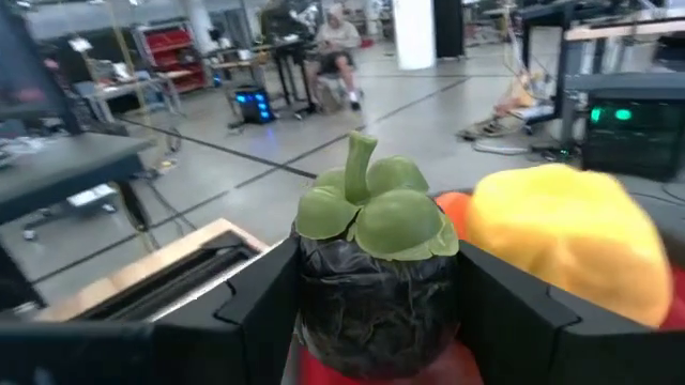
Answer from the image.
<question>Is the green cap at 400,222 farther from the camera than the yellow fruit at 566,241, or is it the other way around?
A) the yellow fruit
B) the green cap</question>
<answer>A</answer>
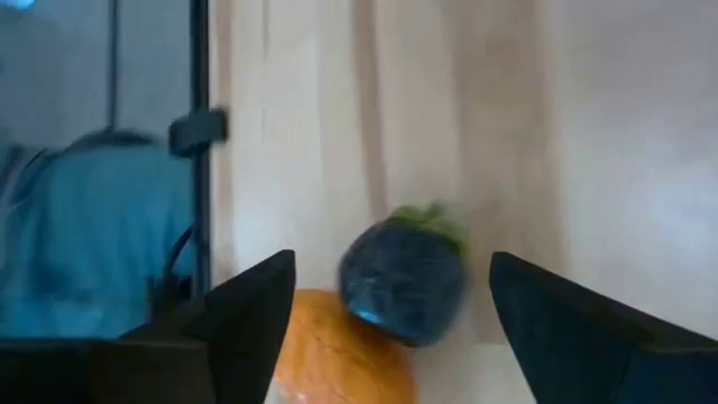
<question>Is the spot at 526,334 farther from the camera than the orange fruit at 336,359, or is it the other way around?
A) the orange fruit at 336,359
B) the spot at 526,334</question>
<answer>A</answer>
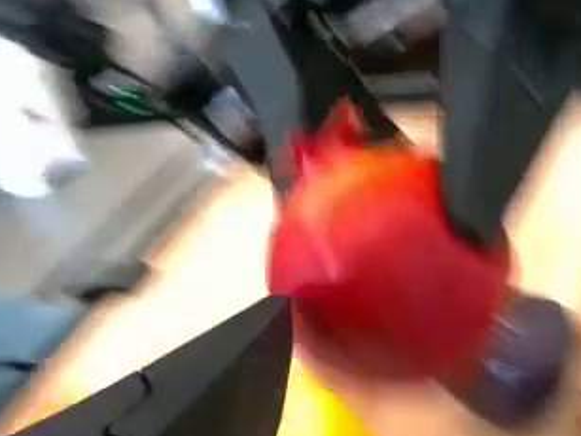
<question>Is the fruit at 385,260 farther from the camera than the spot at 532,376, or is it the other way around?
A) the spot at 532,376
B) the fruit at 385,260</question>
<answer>A</answer>
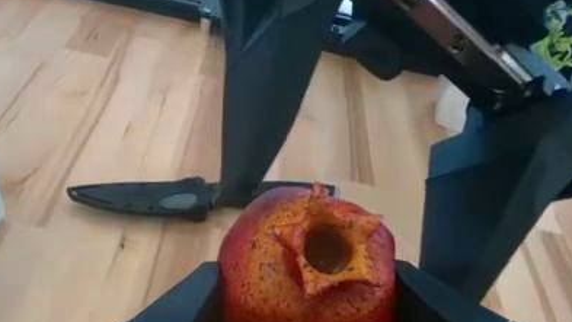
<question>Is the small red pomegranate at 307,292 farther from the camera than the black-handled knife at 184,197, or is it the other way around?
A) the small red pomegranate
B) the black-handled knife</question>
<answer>B</answer>
